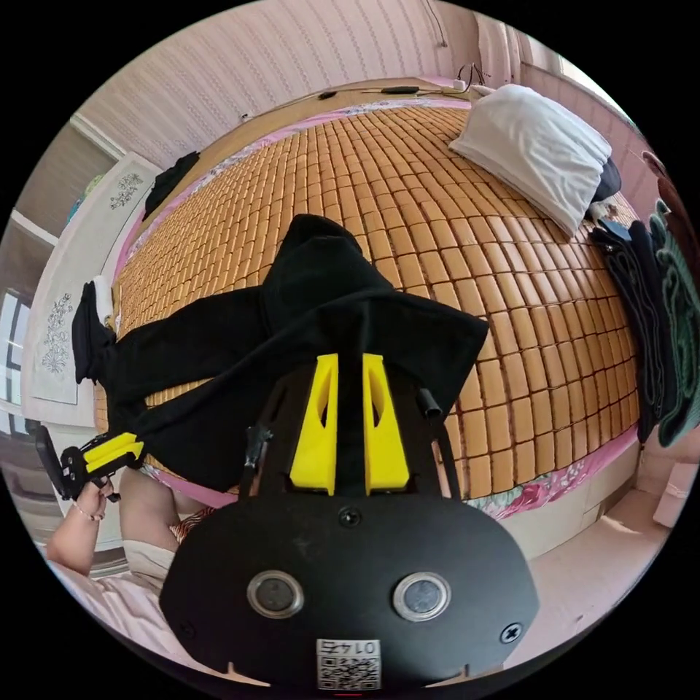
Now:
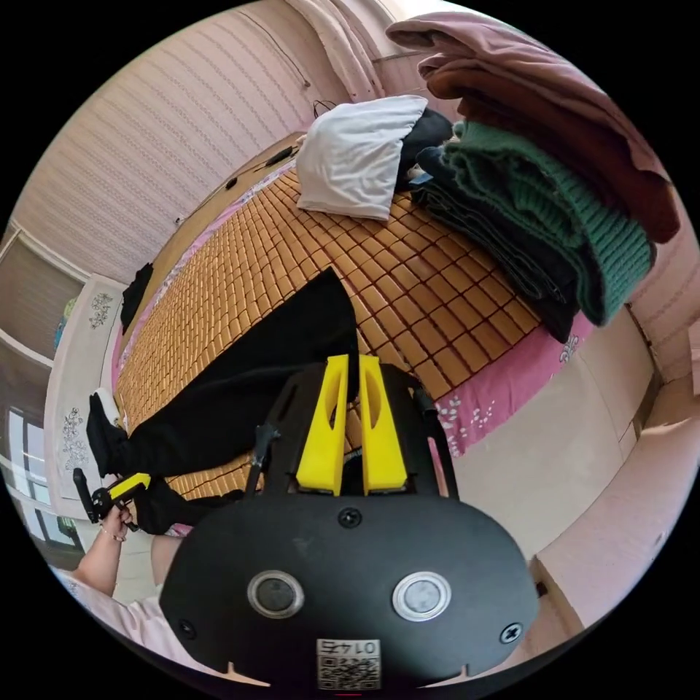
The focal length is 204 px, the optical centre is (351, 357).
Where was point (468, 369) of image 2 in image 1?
[599, 441]
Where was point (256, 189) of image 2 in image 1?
[369, 108]
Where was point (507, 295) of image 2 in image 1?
[633, 385]
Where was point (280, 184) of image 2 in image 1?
[410, 113]
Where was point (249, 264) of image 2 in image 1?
[367, 177]
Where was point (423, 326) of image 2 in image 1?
[589, 383]
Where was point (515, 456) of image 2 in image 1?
hidden
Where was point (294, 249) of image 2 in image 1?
[451, 191]
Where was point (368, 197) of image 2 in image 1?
[566, 202]
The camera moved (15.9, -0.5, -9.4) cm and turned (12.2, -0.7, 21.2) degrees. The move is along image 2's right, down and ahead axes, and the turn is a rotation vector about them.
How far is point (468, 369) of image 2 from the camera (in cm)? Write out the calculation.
Match in image 1: (599, 441)
Lens distortion: too large to triangulate
Depth ≈ 17.8 cm
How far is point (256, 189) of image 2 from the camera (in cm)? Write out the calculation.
Match in image 1: (369, 108)
Lens distortion: too large to triangulate
Depth ≈ 57.1 cm
